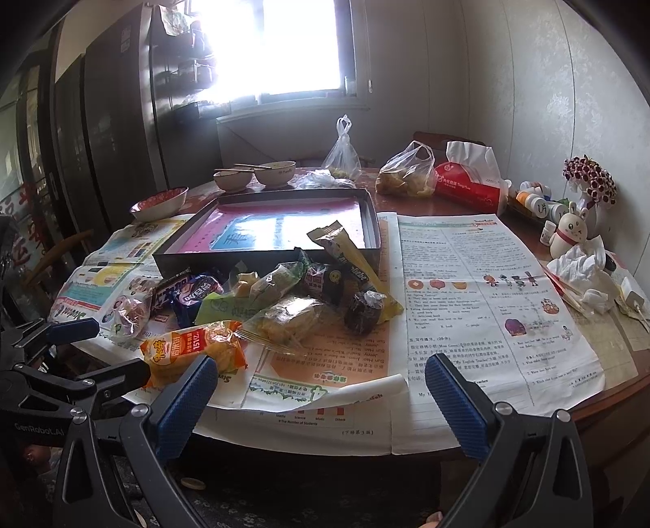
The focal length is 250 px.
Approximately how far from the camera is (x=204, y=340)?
18.6 cm

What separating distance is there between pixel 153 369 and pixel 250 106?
1.531m

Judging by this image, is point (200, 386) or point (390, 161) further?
point (390, 161)

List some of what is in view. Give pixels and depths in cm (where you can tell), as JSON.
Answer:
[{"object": "yellow stick", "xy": [349, 260], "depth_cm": 22.9}, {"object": "table", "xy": [618, 410]}]

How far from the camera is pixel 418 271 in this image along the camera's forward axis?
0.950ft

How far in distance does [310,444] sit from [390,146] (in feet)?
4.866

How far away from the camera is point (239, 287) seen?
23.8cm

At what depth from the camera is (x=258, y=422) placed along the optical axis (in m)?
0.158

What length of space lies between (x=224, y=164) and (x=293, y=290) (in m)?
1.484

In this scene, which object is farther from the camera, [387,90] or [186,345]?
[387,90]

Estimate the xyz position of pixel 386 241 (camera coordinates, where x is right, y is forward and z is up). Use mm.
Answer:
(93, 345, 62)

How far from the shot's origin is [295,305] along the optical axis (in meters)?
0.211

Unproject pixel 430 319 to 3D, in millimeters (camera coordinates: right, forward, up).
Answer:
(107, 228, -35)

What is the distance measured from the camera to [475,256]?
0.316 m

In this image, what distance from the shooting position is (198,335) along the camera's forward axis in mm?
191

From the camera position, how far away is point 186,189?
1.831ft

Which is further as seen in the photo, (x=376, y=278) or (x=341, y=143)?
(x=341, y=143)

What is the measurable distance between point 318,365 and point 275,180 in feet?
1.718
